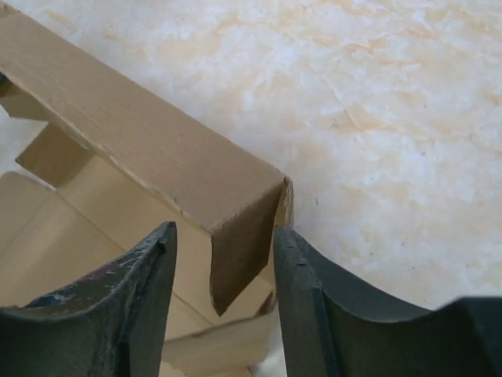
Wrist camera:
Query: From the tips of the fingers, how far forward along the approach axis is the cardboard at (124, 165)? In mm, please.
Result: Approx. 39 mm.
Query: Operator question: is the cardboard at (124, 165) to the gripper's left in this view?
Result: Yes.
